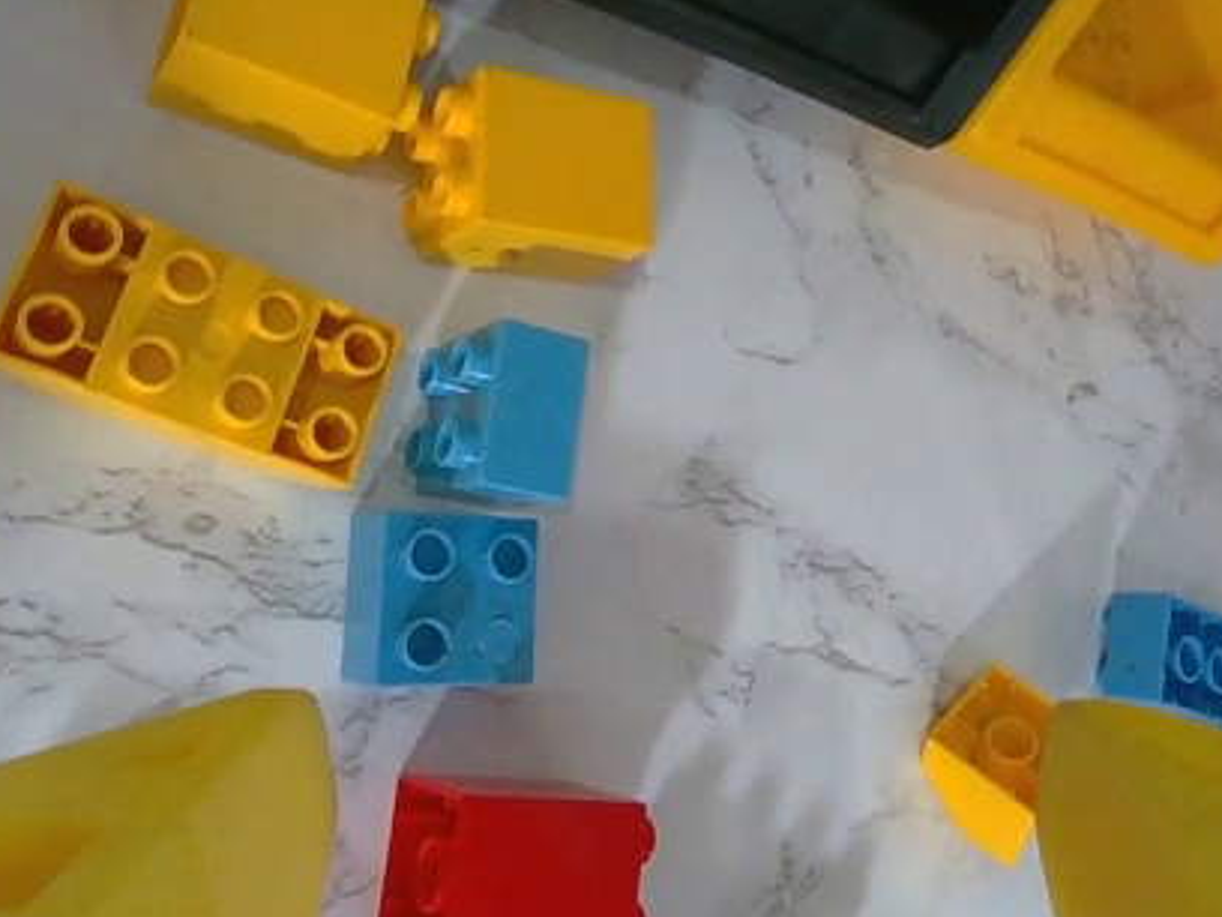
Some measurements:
Query: If the red lego near <510, 888> slid into the yellow lego near <130, 319>, which way would the yellow lego near <130, 319> get knocked from the camera's view, right or left?
Result: Left.
Query: Which has less clearance from the photo's bottom edge, the blue brick near <444, 582> or the yellow lego near <130, 319>?
Result: The blue brick.
Query: Moving rightward in the image from the yellow lego near <130, 319>, is the gripper heading toward or away from the blue brick near <444, 582>?
Result: Toward.
